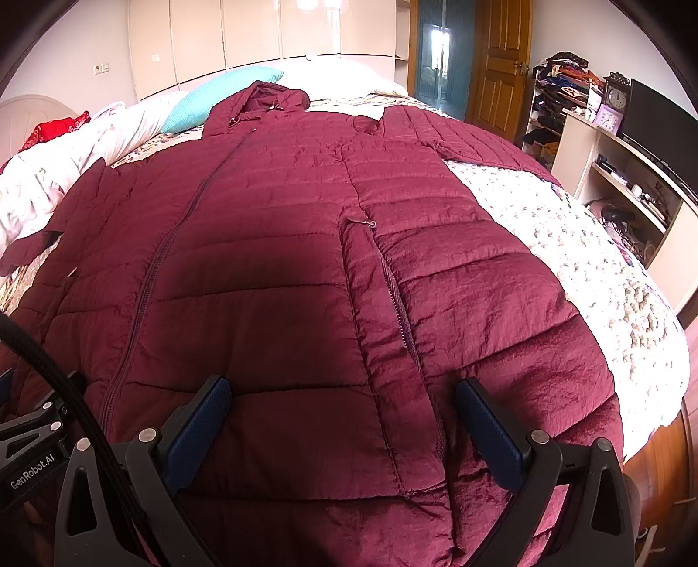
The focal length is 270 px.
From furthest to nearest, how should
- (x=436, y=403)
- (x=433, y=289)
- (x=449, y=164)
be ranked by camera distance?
(x=449, y=164), (x=433, y=289), (x=436, y=403)

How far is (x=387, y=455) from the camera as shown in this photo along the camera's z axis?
8.9cm

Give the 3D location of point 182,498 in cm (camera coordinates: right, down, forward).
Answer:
(-6.8, 8.2, 7.3)

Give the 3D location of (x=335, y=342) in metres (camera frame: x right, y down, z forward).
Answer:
(-0.004, 0.018, 0.117)

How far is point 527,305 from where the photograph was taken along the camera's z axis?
0.119 m

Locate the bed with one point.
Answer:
(588, 244)

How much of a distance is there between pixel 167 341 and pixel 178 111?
0.900 m

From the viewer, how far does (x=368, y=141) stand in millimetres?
280

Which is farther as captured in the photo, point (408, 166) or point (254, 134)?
point (254, 134)

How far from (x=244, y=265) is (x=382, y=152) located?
19.7 centimetres

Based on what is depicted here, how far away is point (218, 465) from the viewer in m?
0.084

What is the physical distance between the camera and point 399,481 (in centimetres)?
8.5

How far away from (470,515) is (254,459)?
0.294ft

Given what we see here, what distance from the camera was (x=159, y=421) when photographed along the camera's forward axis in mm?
90

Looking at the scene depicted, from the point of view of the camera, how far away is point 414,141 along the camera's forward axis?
0.927 ft

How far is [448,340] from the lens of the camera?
0.389ft

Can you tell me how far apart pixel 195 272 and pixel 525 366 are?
186 mm

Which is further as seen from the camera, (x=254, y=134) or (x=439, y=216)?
(x=254, y=134)
